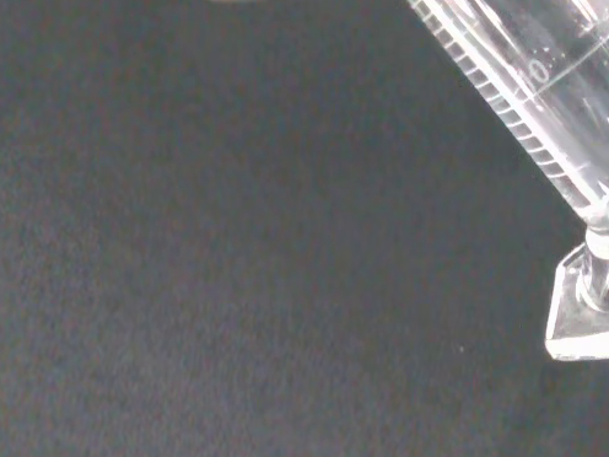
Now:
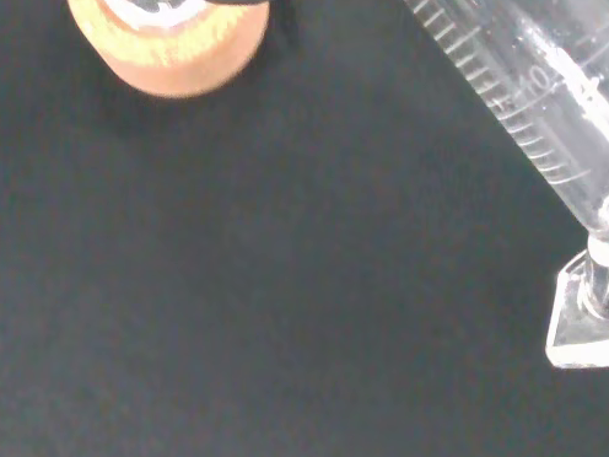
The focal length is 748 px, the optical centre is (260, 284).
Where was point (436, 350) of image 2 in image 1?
[402, 186]
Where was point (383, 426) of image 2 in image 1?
[344, 265]
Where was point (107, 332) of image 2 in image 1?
[42, 164]
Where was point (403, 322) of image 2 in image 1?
[369, 156]
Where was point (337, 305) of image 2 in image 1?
[299, 137]
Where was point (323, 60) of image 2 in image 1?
out of view
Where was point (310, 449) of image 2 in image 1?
[268, 288]
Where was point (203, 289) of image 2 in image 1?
[149, 116]
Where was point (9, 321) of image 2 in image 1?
out of view
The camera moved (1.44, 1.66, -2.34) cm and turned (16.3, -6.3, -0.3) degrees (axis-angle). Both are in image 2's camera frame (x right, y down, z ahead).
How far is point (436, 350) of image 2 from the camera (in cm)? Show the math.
Same point in image 1: (402, 186)
Lens distortion: small
With the camera's turn undone = (402, 186) rotated by (-16.3, 6.3, 0.3) degrees = (491, 402)
Parallax in x = 491 − 436 = 55 px
Pixels from centre = 491 − 260 = 231 px
Depth = (focal length × move right − pixels from centre × move ahead) / parallax = (748 × 1.44 − 231 × (-2.34)) / 55 = (1077.12 − (-540.54)) / 55 = 1617.66 / 55 = 29.4 cm
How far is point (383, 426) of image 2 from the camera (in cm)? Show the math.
Same point in image 1: (344, 265)
Lens distortion: small
With the camera's turn undone = (344, 265) rotated by (-16.3, 6.3, 0.3) degrees = (433, 485)
Parallax in y = 485 − 426 = 59 px
Pixels from centre = 485 − 284 = 201 px
Depth = (focal length × move down − pixels from centre × move ahead) / parallax = (748 × 1.66 − 201 × (-2.34)) / 59 = (1241.68 − (-470.34)) / 59 = 1712.02 / 59 = 29.0 cm
